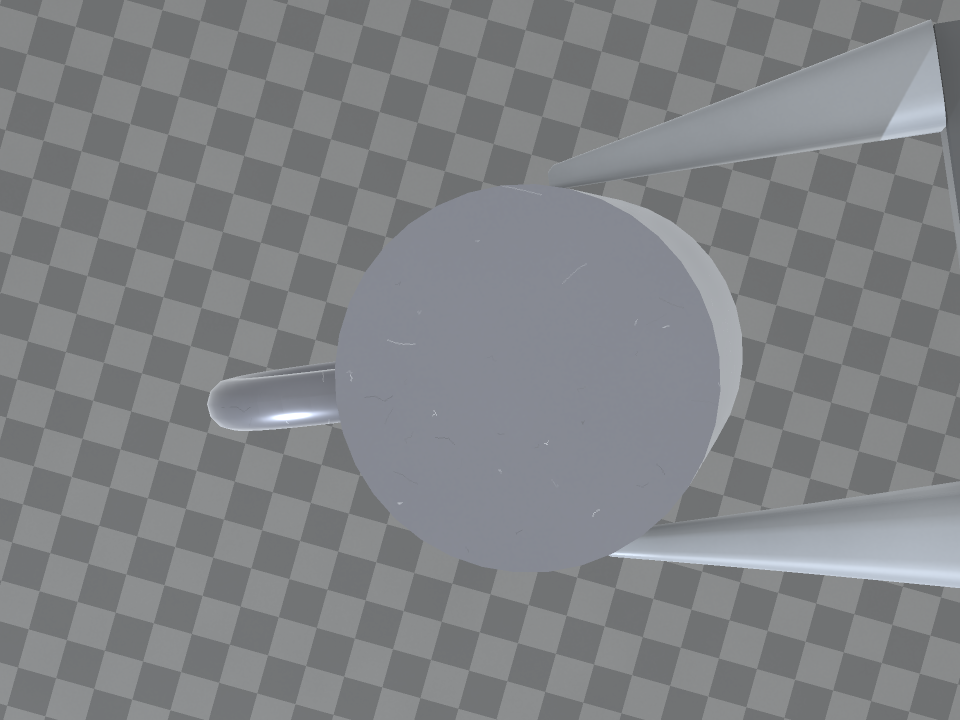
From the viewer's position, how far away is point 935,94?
40.5cm

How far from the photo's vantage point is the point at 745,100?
418 millimetres

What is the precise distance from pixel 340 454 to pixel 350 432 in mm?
251

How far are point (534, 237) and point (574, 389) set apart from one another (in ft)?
0.088

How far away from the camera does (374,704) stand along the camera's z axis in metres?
0.640

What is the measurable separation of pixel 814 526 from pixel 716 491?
0.724ft

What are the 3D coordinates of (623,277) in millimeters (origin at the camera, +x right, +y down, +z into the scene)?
(24, -14, 382)

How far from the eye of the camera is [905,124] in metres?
0.409

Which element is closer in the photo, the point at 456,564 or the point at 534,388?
the point at 534,388

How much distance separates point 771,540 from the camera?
1.386 feet

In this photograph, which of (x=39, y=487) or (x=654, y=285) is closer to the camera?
(x=654, y=285)

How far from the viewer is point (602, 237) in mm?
382

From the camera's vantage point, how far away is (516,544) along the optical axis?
387 millimetres

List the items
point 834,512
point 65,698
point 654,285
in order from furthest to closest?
point 65,698 > point 834,512 > point 654,285

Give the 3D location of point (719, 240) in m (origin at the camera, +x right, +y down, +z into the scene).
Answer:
(0.069, -0.034, 0.641)

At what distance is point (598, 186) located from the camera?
25.24 inches

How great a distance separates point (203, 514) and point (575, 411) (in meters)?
0.275
